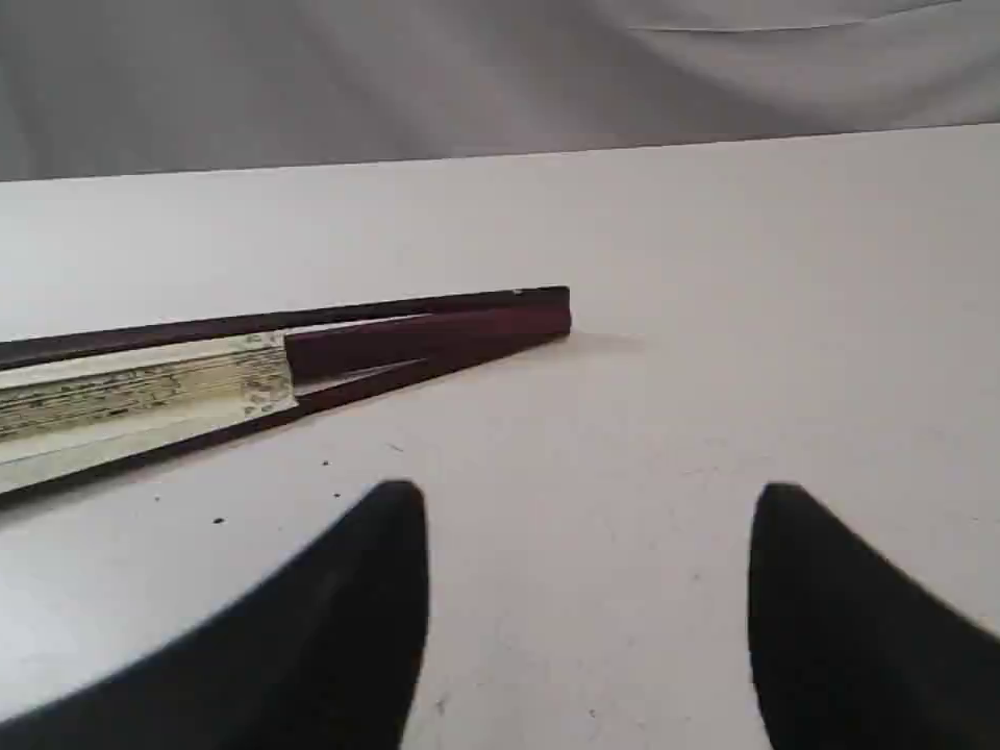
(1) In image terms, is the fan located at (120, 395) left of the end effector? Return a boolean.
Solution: True
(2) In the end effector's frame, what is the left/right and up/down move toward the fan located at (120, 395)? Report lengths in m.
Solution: 0.215 to the left, 0.111 down
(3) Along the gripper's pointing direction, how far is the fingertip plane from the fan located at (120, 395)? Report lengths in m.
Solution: 0.300
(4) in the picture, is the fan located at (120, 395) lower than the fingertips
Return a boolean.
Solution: False
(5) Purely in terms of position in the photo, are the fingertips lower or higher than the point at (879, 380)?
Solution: Lower
